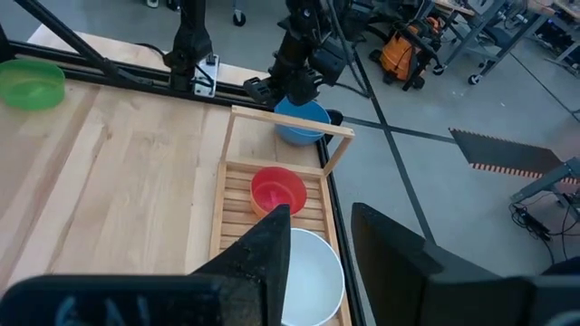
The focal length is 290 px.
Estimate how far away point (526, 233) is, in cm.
215.1
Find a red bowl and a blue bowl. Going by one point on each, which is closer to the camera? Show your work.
Red bowl: at (277, 189), depth ≈ 64.3 cm
Blue bowl: at (300, 137), depth ≈ 72.9 cm
Compare the depths: 64.3 < 72.9
Closer: red bowl
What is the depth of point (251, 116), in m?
0.535
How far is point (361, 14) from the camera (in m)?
2.656
